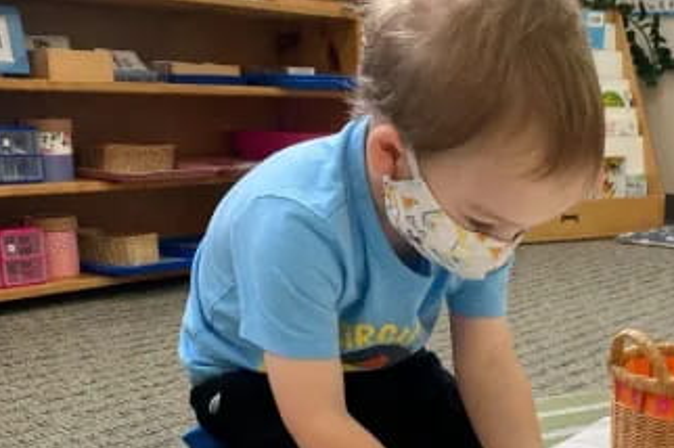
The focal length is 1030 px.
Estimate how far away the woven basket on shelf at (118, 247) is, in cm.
213.3
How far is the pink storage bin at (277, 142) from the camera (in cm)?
243.0
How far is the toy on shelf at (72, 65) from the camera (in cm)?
194.7
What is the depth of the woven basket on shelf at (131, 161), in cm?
210.9
